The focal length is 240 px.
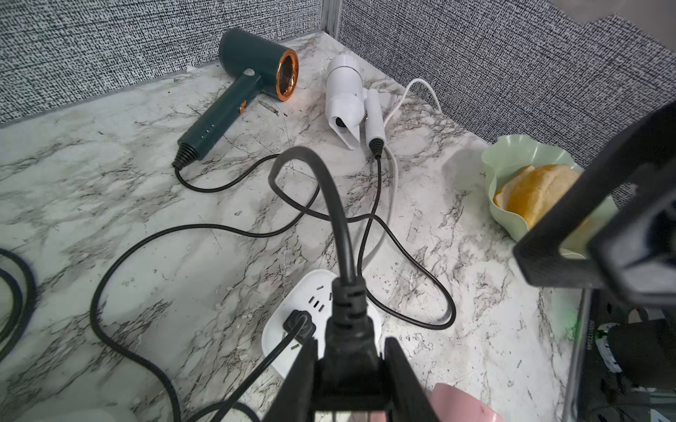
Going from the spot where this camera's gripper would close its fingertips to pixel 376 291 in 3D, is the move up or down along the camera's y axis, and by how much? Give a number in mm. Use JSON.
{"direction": "down", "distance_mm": 34}

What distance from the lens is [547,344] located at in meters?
0.29

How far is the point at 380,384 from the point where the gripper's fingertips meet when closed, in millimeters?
27

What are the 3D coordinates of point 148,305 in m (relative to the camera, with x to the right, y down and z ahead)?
(-0.189, 0.082, 0.227)

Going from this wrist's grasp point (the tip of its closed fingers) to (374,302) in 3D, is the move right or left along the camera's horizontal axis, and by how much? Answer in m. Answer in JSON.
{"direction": "right", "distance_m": 0.033}

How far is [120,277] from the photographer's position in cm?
23.3

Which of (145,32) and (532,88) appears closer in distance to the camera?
(145,32)

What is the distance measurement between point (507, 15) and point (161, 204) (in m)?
0.60

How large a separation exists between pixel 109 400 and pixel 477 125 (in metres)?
0.67

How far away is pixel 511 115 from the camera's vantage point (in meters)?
0.48

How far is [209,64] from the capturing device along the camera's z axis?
1.413 ft

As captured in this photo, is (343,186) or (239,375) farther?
(343,186)

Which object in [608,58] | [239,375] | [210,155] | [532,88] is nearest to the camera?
[239,375]

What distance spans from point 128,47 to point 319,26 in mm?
416

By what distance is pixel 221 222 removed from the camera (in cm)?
28.3

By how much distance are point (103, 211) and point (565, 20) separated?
2.241 feet

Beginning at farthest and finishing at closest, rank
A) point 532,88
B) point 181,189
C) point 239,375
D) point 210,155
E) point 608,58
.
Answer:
point 532,88, point 608,58, point 210,155, point 181,189, point 239,375

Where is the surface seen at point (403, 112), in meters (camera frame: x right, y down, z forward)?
(0.115, -0.191, 0.467)

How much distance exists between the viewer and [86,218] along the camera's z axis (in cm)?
25.3

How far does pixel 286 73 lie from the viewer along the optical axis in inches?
15.64

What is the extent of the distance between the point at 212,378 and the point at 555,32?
64.3cm

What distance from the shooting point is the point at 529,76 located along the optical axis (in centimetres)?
43.1

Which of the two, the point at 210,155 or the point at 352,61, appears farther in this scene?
the point at 352,61

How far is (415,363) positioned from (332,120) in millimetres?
313

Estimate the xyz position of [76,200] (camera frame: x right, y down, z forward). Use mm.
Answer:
(-297, -16, 261)

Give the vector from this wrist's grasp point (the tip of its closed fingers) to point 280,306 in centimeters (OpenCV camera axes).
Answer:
(-6.1, 3.1, 12.9)

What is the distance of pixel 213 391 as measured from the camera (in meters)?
0.21
